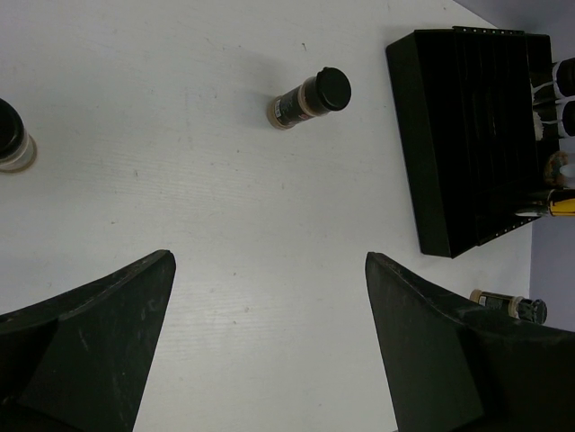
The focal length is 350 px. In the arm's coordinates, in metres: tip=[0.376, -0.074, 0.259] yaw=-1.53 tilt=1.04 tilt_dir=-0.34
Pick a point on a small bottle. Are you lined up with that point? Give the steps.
Small bottle: pixel (324, 94)
Spot straight below the gripper: (151, 244)
Gap right in the picture ≈ 0.130 m
Gap up in the picture ≈ 0.140 m
Picture right, in the arm's axes = (cos(yaw), sin(yaw)) = (cos(-1.53), sin(-1.53)) = (0.041, -0.999)
Picture up, in the arm's axes = (-sin(yaw), cos(yaw)) = (0.999, 0.041)
Move = gap right × picture right + gap up × picture up = 0.130 × (0.041, -0.999) + 0.140 × (0.999, 0.041) = (0.145, -0.124) m
Goal = tip + move = (0.376, -0.074) + (0.145, -0.124) = (0.521, -0.198) m
Distance to move = √(0.145² + (-0.124)²) = 0.191 m
Lined up (within 0.02 m)? 0.191 ≥ 0.02, so no
